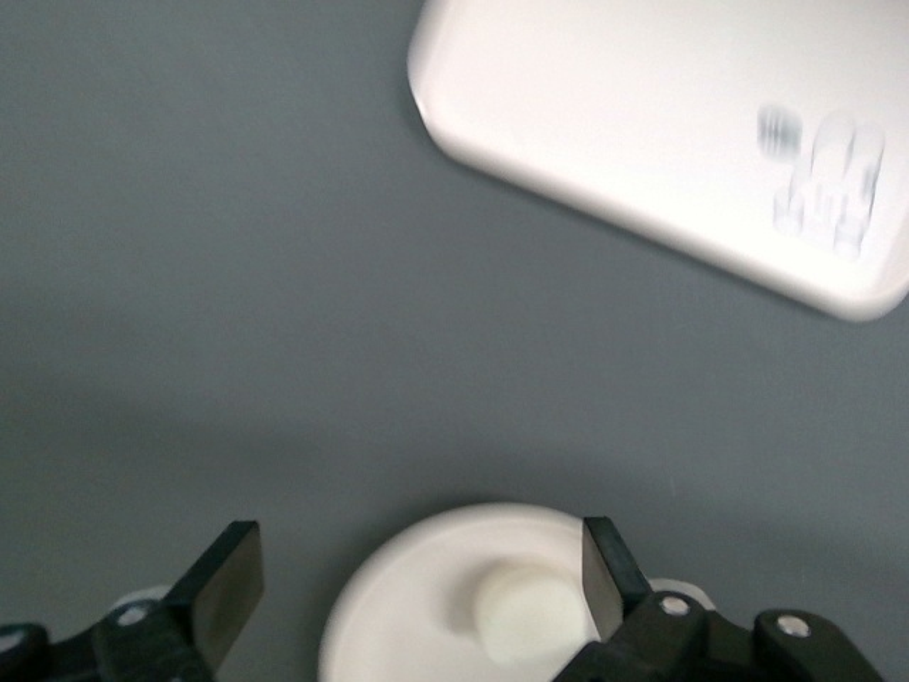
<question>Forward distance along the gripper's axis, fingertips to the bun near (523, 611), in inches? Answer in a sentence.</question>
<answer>The along-axis distance from the fingertips to the bun near (523, 611) works out to 5.7 inches.</answer>
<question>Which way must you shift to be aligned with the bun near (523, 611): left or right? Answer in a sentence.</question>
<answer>For alignment with the bun near (523, 611), the direction of travel is right.</answer>
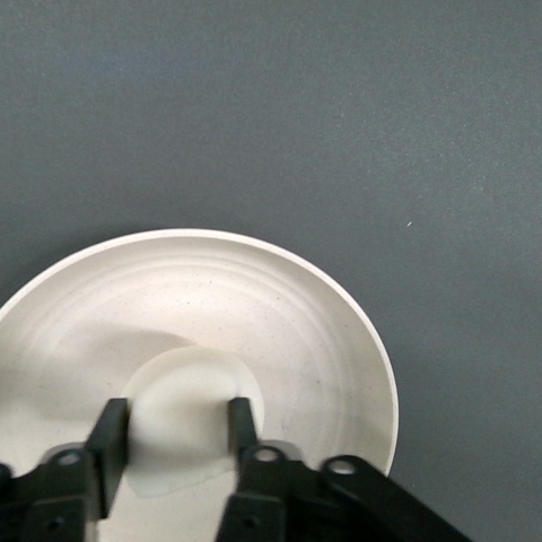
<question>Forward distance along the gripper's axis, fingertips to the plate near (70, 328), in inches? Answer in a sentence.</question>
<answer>The along-axis distance from the fingertips to the plate near (70, 328) works out to 1.2 inches.</answer>
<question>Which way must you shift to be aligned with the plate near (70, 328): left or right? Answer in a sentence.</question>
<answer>For alignment with the plate near (70, 328), the direction of travel is left.</answer>
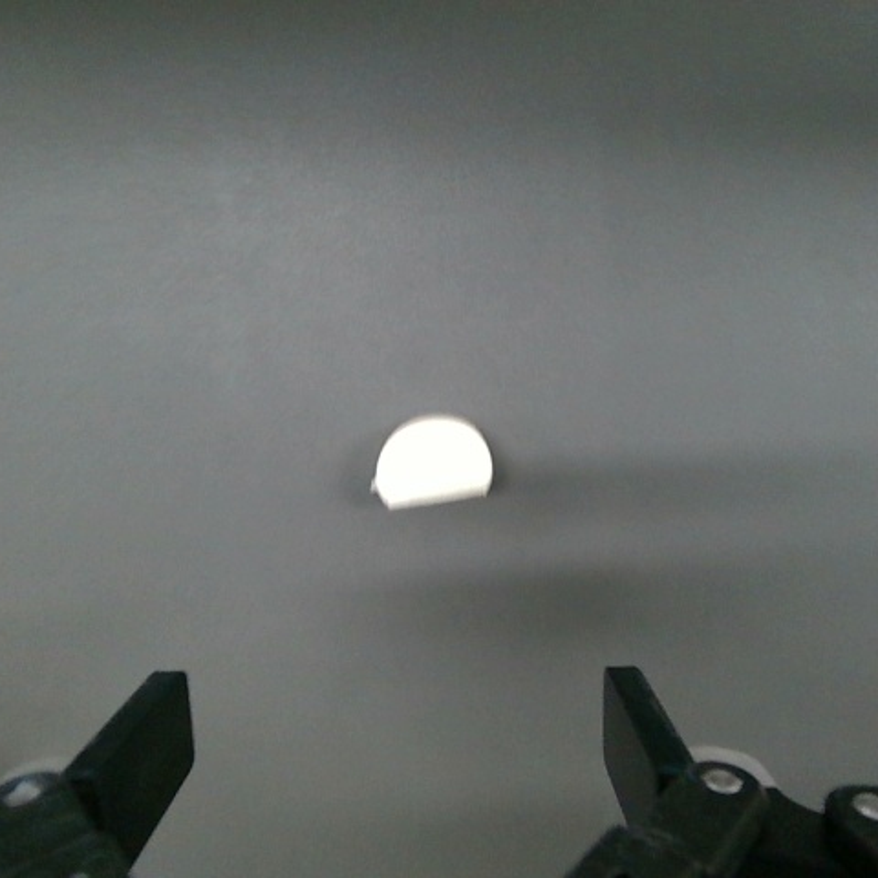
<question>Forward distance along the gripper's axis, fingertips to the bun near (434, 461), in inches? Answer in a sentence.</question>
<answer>The along-axis distance from the fingertips to the bun near (434, 461) works out to 8.7 inches.</answer>
